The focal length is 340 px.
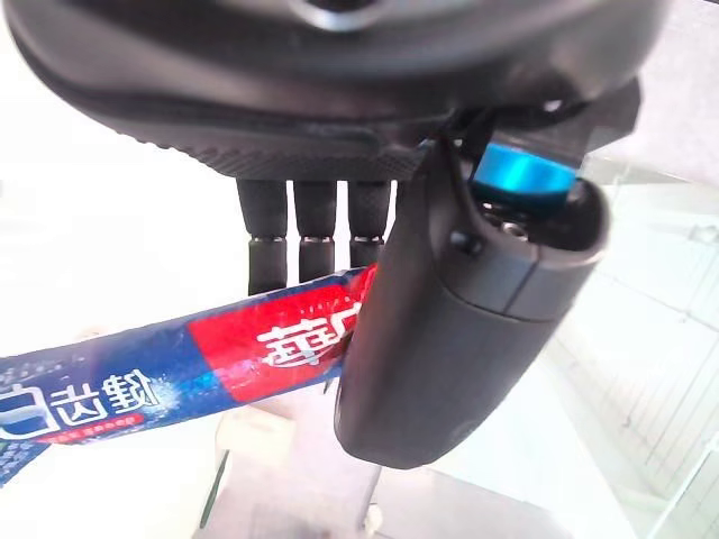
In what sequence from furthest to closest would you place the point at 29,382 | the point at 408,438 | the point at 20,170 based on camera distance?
the point at 20,170
the point at 29,382
the point at 408,438

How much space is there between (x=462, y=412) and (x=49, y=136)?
298mm

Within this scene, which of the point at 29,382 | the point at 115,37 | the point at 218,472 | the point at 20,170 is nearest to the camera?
the point at 115,37

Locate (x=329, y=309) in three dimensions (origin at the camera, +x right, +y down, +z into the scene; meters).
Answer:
(-0.009, 0.009, 0.105)

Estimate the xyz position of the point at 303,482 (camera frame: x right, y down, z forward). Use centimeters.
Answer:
(-11.0, 39.2, 65.9)

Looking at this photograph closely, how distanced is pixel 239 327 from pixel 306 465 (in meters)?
0.651

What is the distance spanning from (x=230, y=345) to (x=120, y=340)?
33 millimetres

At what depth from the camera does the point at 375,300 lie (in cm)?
6.8

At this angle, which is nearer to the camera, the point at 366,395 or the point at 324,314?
the point at 366,395

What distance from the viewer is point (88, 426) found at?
3.88 inches

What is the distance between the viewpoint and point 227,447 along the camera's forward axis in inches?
22.45

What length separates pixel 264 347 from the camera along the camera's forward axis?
0.331 feet

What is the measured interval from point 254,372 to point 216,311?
0.070ft

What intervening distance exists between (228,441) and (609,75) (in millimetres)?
656

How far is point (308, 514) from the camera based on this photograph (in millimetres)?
672

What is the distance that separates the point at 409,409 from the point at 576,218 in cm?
4.6

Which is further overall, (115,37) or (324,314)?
(324,314)

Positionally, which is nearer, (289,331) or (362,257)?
(289,331)

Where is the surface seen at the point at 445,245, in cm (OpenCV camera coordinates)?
(1.3, -0.5, 5.1)

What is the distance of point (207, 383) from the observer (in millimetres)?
99

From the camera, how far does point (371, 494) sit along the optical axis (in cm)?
64.3

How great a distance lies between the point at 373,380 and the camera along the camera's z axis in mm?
72

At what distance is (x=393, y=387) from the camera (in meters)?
0.069
